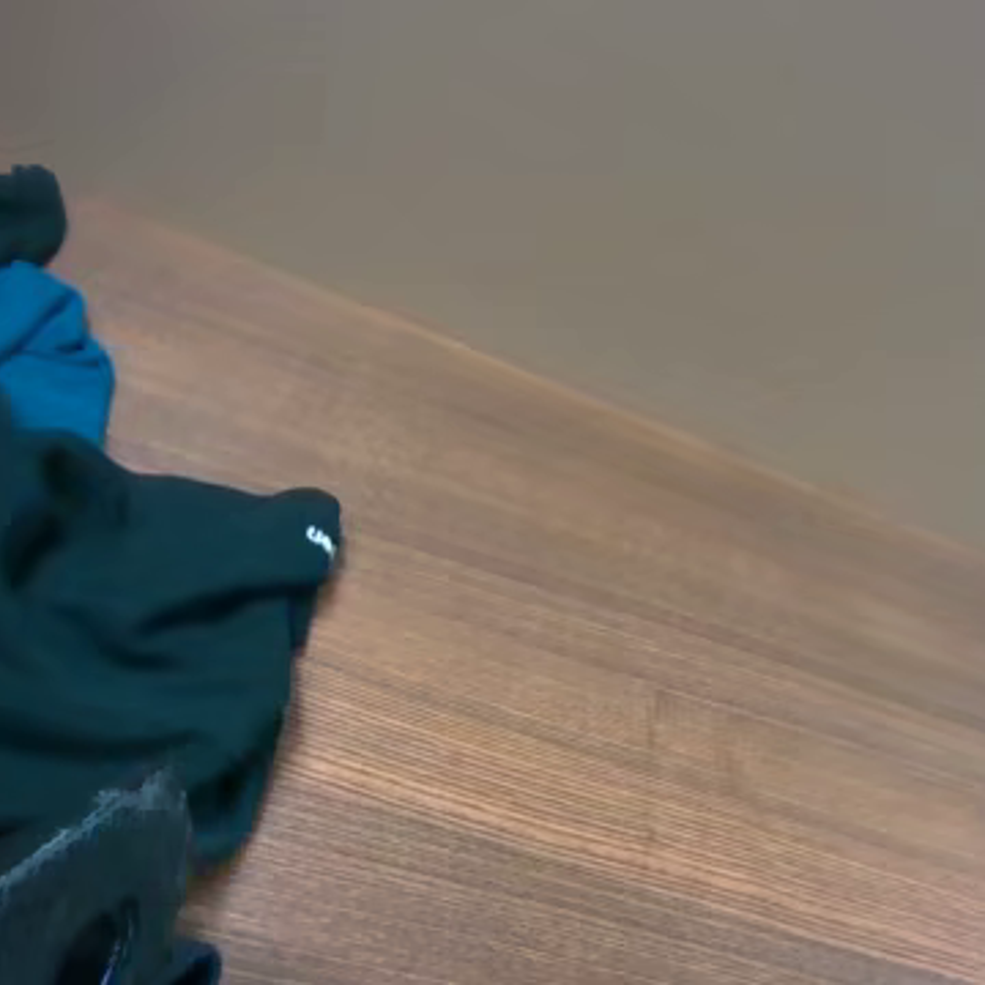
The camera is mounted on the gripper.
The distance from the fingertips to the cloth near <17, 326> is 411 millimetres.
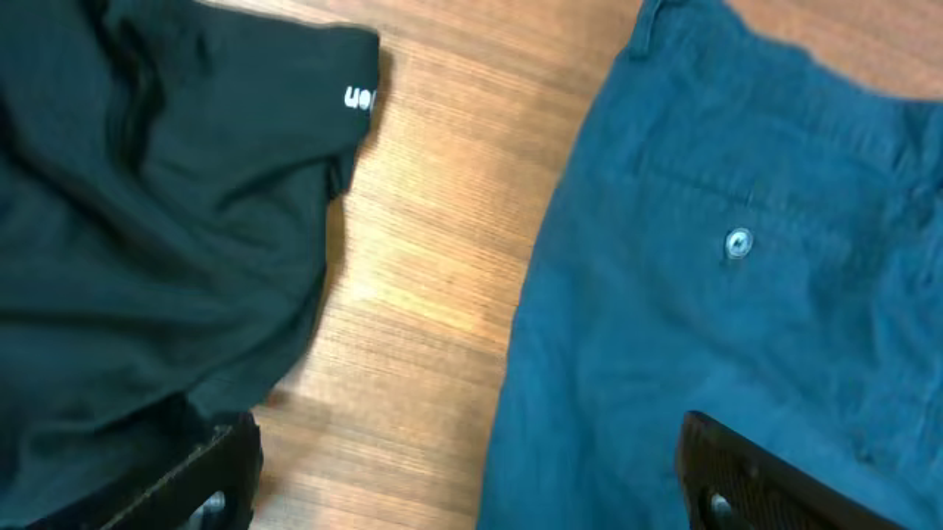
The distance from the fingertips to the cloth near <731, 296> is 211 millimetres.
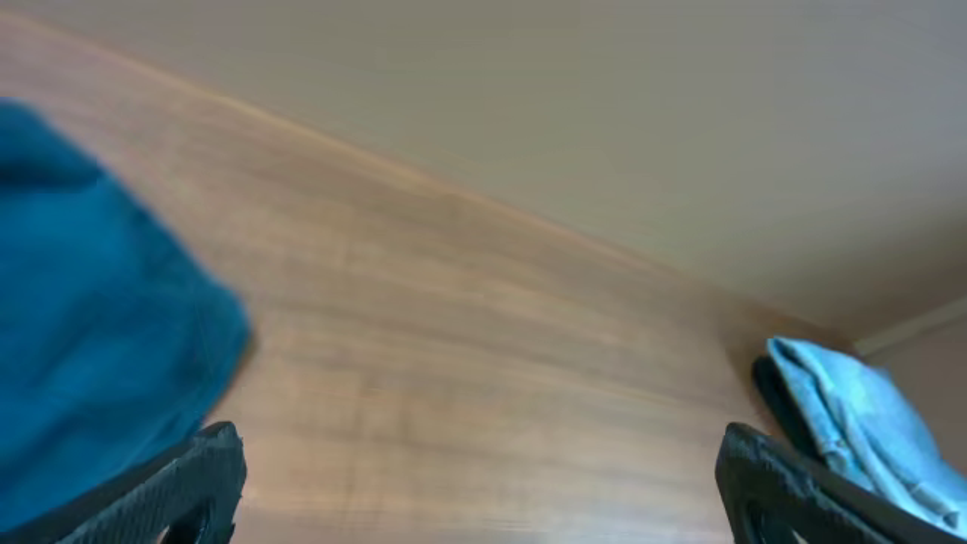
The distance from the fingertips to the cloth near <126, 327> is 227 millimetres.
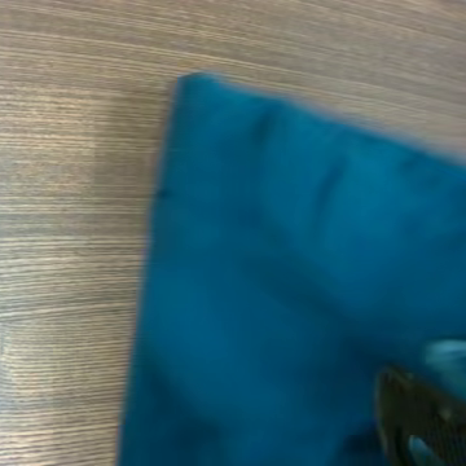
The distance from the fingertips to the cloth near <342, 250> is 243 millimetres.
